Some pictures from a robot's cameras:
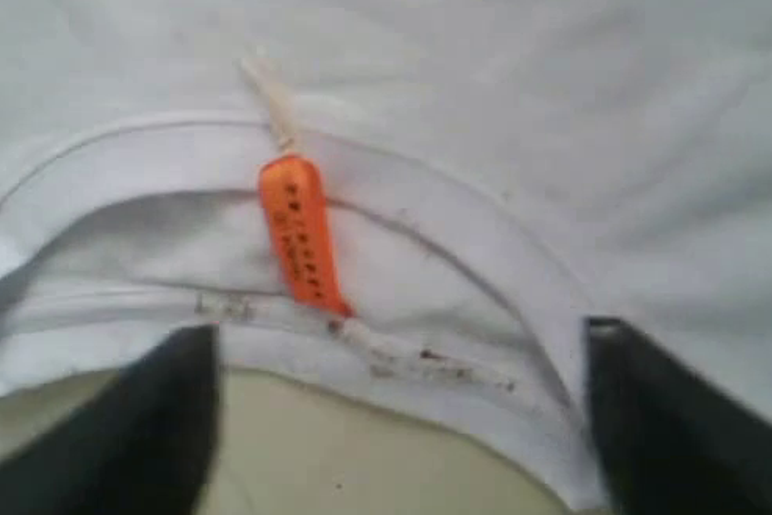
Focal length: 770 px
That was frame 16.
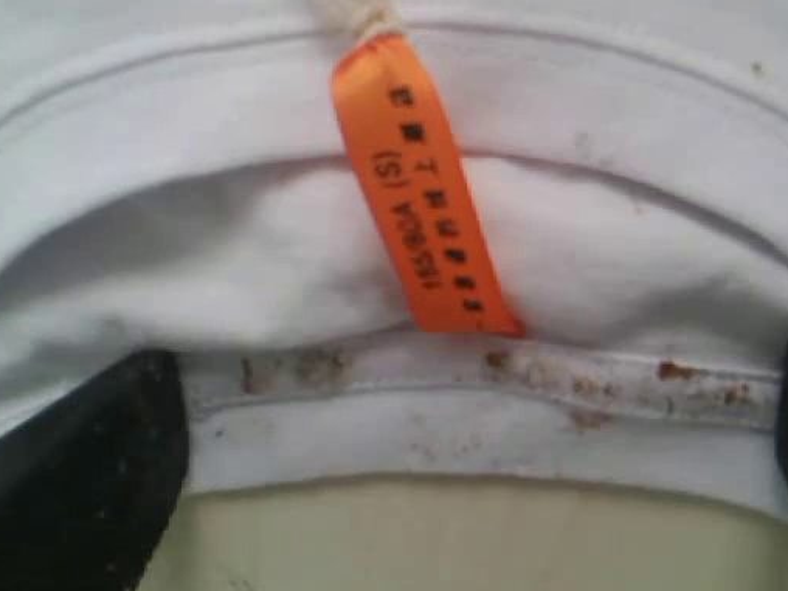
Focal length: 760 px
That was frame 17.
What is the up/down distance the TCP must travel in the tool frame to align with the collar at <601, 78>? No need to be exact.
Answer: up 48 mm
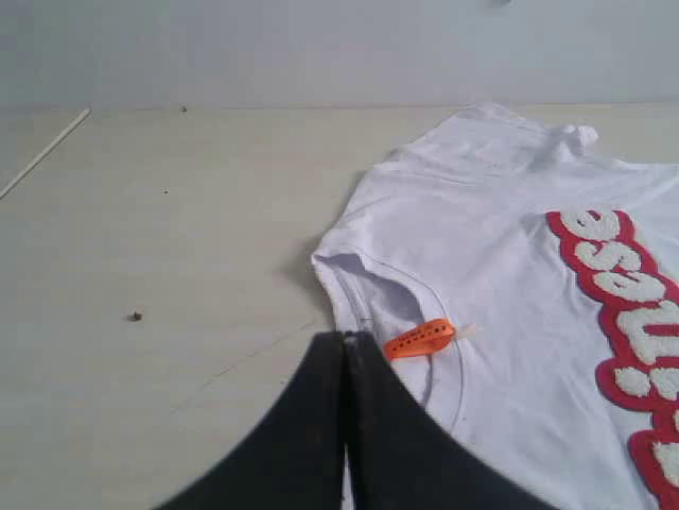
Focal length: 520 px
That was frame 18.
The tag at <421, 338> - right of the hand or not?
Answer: yes
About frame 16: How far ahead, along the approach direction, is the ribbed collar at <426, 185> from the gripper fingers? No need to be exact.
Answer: approx. 89 mm
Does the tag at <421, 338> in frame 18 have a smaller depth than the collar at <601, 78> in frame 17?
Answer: no
